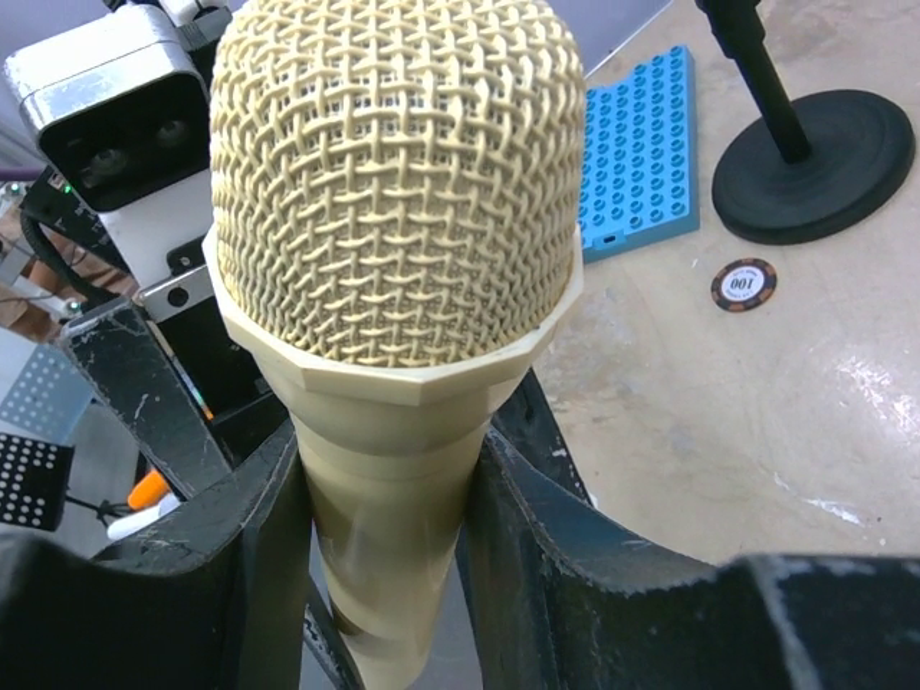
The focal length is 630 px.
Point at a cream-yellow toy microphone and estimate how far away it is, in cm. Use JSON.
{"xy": [391, 247], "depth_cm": 6.8}
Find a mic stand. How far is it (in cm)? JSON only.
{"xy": [814, 164], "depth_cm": 39.5}
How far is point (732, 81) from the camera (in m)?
0.50
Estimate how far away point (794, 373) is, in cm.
36.3
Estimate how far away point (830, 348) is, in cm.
35.5
